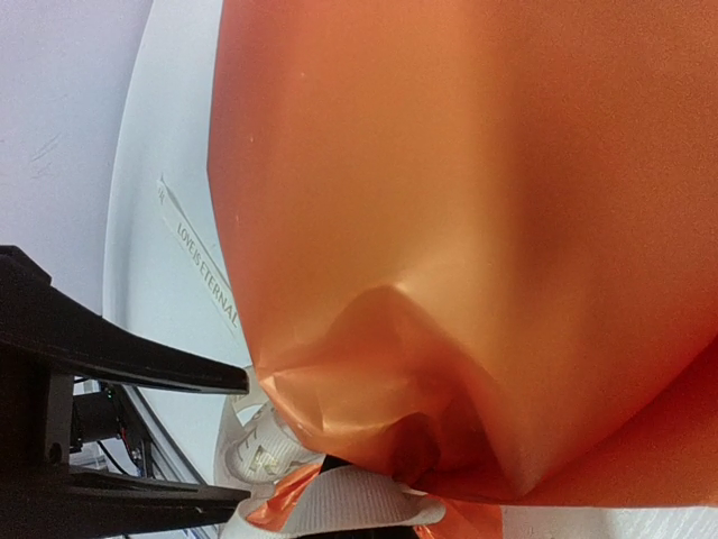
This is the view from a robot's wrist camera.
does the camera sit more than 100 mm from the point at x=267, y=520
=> no
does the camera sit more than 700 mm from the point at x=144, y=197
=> no
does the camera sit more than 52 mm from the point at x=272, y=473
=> yes
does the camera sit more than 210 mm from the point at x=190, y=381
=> no
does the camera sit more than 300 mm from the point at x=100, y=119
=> yes
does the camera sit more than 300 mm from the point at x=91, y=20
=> yes
